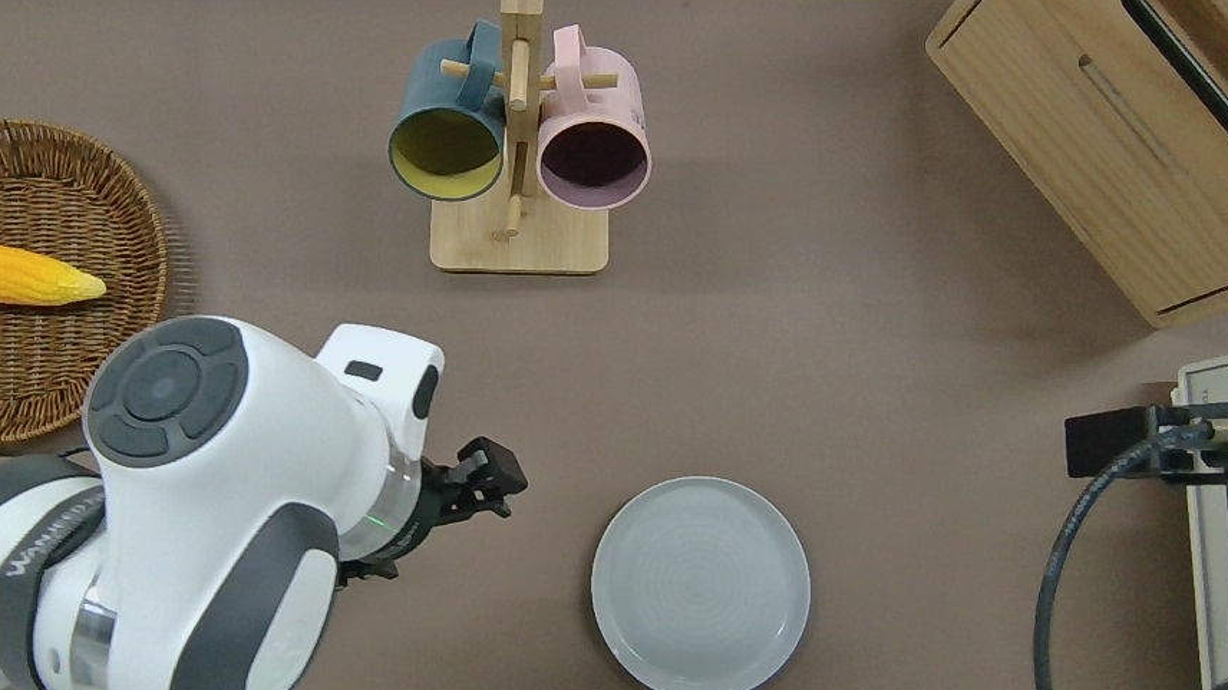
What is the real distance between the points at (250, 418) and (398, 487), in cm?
13.6
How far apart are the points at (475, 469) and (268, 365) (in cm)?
23.0
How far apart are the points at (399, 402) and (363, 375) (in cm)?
2.8
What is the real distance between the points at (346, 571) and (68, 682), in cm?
26.2
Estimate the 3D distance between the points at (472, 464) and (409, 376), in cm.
10.1
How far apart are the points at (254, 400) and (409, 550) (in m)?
0.213
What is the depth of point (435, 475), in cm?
59.5
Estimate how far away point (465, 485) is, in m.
0.652
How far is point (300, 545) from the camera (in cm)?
41.9
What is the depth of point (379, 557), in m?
0.576
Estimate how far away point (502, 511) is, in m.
0.688
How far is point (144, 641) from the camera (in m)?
0.391
